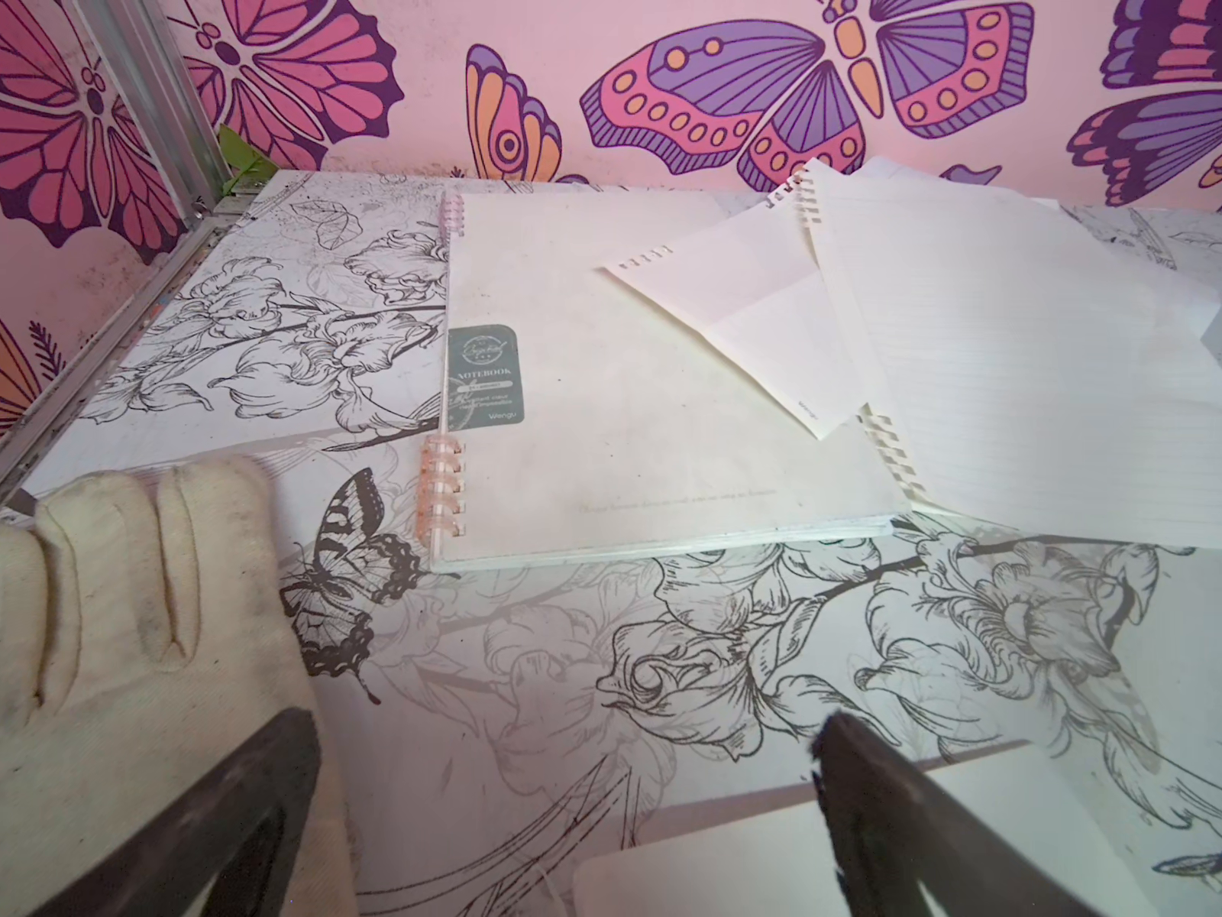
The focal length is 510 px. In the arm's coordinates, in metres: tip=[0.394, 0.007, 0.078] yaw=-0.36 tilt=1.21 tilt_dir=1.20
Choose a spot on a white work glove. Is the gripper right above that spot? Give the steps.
White work glove: at (97, 644)
Spot straight below the gripper: (563, 812)
Error right in the image ≈ -0.135 m
Error up in the image ≈ 0.035 m
Image right, in the arm's axes = (cos(yaw), sin(yaw)) = (cos(-0.36), sin(-0.36)) = (0.936, -0.352)
Image up, in the arm's axes = (-sin(yaw), cos(yaw)) = (0.352, 0.936)
Move = error right * image right + error up * image up = -0.135 * (0.936, -0.352) + 0.035 * (0.352, 0.936) = (-0.114, 0.080) m
Target = tip + move = (0.394, 0.007) + (-0.114, 0.080) = (0.280, 0.087) m
Distance to move = sqrt((-0.114)^2 + 0.080^2) = 0.139 m
Lined up (within 0.02 m)? 0.139 >= 0.02, so no
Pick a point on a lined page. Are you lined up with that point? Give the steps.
Lined page: at (733, 278)
Spot straight below the gripper: (563, 812)
Error right in the image ≈ 0.097 m
Error up in the image ≈ 0.242 m
Image right, in the arm's axes = (cos(yaw), sin(yaw)) = (cos(-0.36), sin(-0.36)) = (0.936, -0.352)
Image up, in the arm's axes = (-sin(yaw), cos(yaw)) = (0.352, 0.936)
Move = error right * image right + error up * image up = 0.097 * (0.936, -0.352) + 0.242 * (0.352, 0.936) = (0.176, 0.192) m
Target = tip + move = (0.394, 0.007) + (0.176, 0.192) = (0.570, 0.199) m
Distance to move = sqrt(0.176^2 + 0.192^2) = 0.260 m
Lined up (within 0.02 m)? 0.260 >= 0.02, so no
